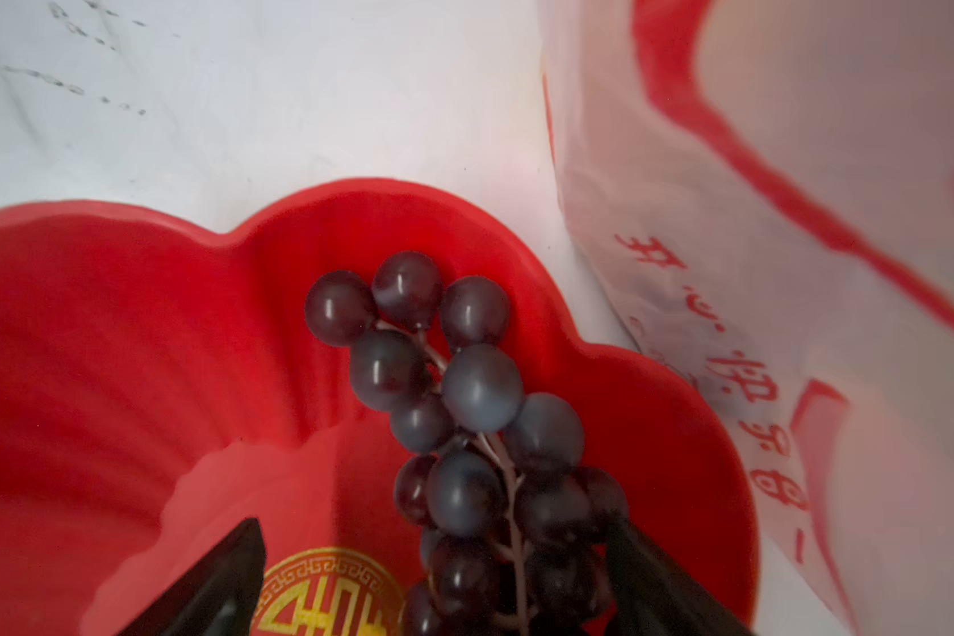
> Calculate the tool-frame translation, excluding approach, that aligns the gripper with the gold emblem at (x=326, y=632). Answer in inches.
1.4 inches left, then 2.0 inches down
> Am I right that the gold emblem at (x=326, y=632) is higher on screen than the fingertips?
no
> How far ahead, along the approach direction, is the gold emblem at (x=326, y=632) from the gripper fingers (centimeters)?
0.6 centimeters
